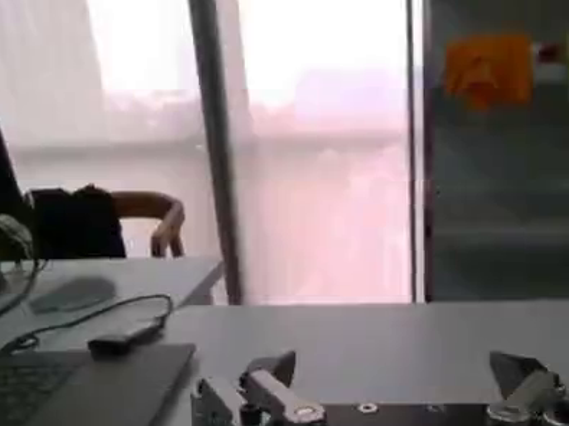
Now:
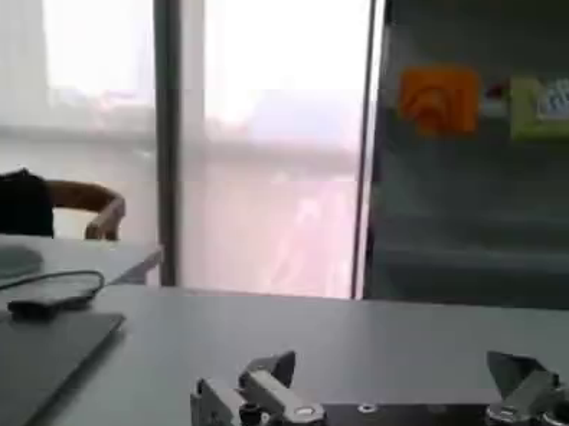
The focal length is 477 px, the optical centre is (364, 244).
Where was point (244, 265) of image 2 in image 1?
[303, 255]
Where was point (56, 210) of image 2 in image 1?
[123, 220]
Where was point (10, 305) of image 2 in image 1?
[89, 344]
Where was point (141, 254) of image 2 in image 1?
[205, 268]
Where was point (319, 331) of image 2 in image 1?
[387, 346]
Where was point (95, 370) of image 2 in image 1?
[173, 409]
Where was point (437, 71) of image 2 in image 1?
[484, 40]
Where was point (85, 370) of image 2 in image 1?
[164, 409]
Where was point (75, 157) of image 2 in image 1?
[134, 165]
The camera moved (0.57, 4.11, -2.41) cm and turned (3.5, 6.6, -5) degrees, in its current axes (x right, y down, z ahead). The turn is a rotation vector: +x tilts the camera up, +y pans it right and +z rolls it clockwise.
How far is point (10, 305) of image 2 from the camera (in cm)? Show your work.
Match in image 1: (89, 344)
Lens distortion: small
With the camera's turn undone = (89, 344) rotated by (-3.5, -6.6, 5) degrees = (-4, 355)
Disparity in y = 355 - 305 = 50 px
Pixels from centre = 355 - 244 = 111 px
Depth = (focal length * move down - pixels from centre * move ahead) / disparity = (477 * 4.11 - 111 * (-2.41)) / 50 = (1960.47 - (-267.51)) / 50 = 2227.98 / 50 = 44.6 cm
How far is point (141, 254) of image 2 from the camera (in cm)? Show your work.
Match in image 1: (205, 268)
Lens distortion: small
With the camera's turn undone = (205, 268) rotated by (-3.5, -6.6, 5) degrees = (138, 282)
Disparity in y = 282 - 254 = 28 px
Pixels from centre = 282 - 244 = 38 px
Depth = (focal length * move down - pixels from centre * move ahead) / disparity = (477 * 4.11 - 38 * (-2.41)) / 28 = (1960.47 - (-91.58)) / 28 = 2052.05 / 28 = 73.3 cm
